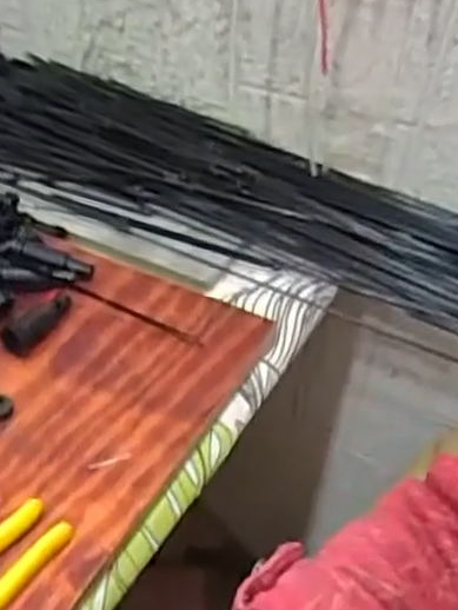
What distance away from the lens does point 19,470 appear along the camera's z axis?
0.51 m

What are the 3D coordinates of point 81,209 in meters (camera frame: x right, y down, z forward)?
(-0.134, -0.085, 0.750)

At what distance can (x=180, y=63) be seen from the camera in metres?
0.84

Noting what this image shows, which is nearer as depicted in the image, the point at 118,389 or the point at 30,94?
the point at 118,389

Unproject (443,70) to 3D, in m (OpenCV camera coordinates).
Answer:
(0.172, -0.186, 0.721)

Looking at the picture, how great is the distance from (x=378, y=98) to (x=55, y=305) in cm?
34.3

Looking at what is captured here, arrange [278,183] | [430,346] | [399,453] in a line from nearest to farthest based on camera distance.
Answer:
[278,183] → [430,346] → [399,453]

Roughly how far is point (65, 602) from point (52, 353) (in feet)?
0.66

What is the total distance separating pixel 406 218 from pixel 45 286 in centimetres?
33.0

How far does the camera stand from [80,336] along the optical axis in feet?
1.98

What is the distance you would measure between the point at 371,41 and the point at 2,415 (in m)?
0.44

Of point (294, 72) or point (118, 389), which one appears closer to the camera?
point (118, 389)

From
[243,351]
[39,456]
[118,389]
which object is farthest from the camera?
[243,351]

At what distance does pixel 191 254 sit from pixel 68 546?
311mm

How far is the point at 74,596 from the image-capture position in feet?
1.45

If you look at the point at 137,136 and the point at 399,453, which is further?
the point at 399,453

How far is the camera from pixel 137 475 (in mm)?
504

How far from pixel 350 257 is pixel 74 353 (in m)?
0.26

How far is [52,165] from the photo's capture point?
2.559 ft

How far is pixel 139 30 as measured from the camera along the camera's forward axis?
2.731 feet

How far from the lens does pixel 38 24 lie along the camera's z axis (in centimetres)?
88.9

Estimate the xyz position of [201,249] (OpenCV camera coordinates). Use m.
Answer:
(-0.024, -0.046, 0.712)

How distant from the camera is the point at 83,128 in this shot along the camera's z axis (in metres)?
0.79
